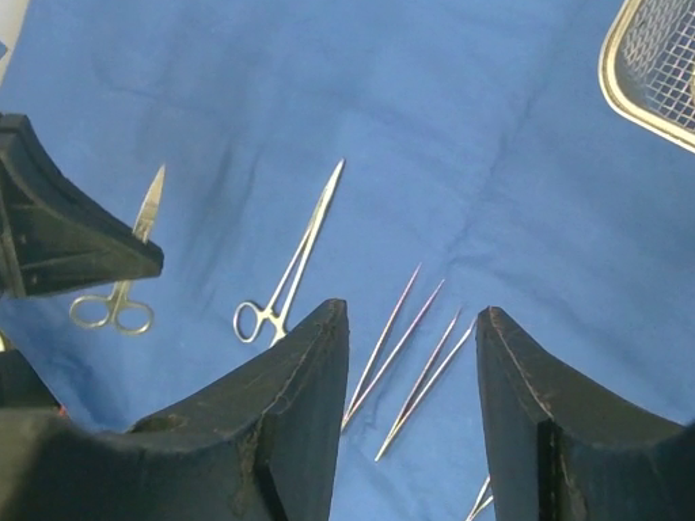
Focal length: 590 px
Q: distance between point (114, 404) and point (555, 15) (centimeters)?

49.0 cm

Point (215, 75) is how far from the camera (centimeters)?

47.4 cm

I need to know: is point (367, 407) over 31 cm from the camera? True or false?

true

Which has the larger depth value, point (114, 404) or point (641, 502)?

point (114, 404)

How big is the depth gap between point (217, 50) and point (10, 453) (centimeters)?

43.7 cm

